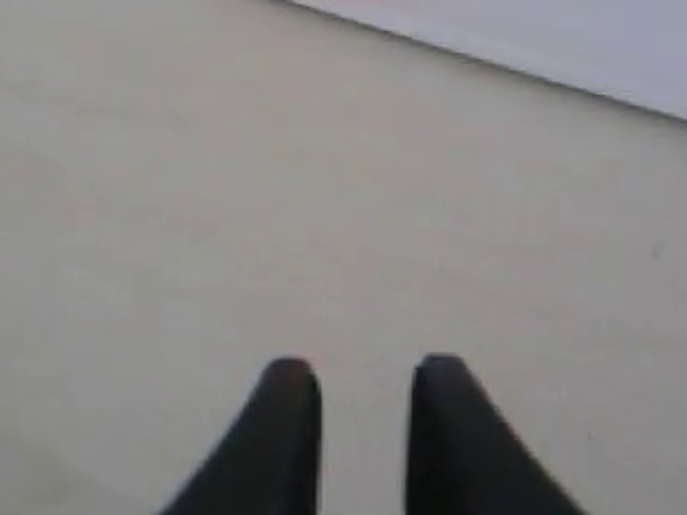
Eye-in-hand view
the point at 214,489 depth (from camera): 9.1 centimetres
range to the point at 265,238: 36.6 centimetres
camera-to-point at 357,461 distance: 34.0 centimetres
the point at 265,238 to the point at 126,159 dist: 6.4 centimetres
